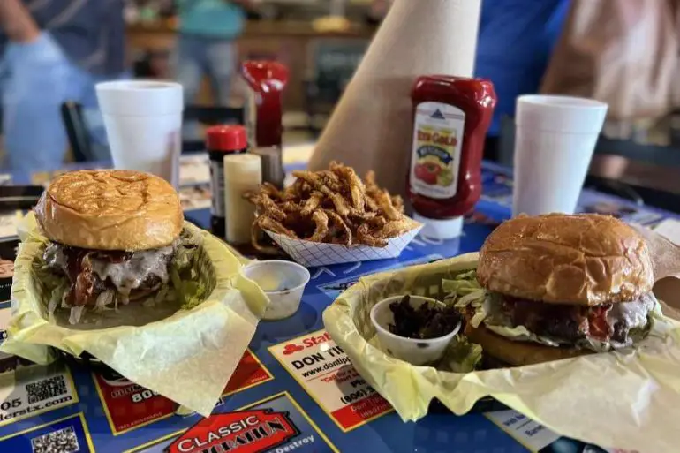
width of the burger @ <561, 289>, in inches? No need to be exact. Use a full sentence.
Side to side, the width of the burger @ <561, 289> is about 5 inches.

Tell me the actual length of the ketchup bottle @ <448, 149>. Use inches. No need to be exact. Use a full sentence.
The longest side of the ketchup bottle @ <448, 149> is approximately 6 inches.

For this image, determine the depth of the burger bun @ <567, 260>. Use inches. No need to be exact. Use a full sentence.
The range from the camera to the burger bun @ <567, 260> is 25 inches.

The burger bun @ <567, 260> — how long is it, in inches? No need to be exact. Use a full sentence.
The maximum extent of the burger bun @ <567, 260> is roughly 5 inches.

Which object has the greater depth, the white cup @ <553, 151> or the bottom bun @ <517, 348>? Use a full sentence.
Seen from the camera, of the white cup @ <553, 151> and the bottom bun @ <517, 348> the further one is the white cup.

